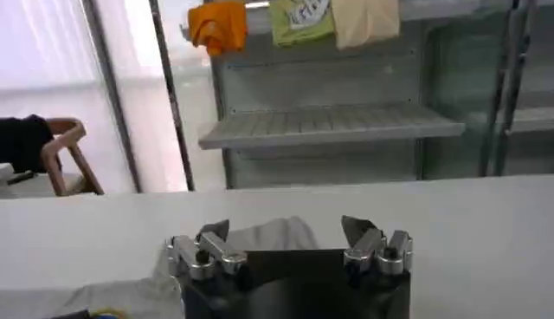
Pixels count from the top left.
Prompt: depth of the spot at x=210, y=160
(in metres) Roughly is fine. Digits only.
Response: 1.39

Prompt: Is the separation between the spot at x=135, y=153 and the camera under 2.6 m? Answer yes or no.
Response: Yes

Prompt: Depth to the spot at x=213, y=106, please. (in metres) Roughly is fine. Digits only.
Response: 1.38

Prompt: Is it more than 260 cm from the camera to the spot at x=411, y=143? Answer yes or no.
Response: No

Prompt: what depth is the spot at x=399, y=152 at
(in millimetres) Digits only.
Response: 1323

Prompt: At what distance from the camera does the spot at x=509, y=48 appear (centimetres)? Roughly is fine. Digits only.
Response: 75

